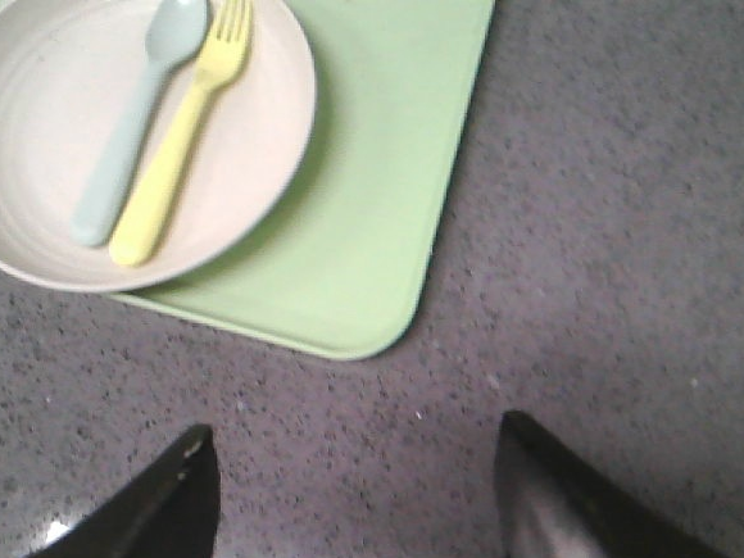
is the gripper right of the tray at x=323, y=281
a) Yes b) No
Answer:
a
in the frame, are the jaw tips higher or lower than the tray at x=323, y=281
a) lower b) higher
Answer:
a
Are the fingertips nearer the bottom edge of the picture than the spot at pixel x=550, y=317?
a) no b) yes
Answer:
b
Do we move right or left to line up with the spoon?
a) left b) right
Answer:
a
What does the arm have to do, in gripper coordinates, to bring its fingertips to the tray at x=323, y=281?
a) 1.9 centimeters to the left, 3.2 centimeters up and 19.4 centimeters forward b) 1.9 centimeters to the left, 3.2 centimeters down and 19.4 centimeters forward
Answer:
b
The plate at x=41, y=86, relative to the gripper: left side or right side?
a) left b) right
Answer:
a
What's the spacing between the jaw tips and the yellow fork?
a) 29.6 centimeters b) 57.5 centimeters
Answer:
a
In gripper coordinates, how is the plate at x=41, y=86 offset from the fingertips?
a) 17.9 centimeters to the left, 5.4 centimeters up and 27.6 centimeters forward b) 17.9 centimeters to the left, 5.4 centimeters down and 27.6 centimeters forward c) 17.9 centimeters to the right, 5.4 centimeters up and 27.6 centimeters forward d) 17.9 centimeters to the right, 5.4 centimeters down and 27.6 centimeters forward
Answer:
a
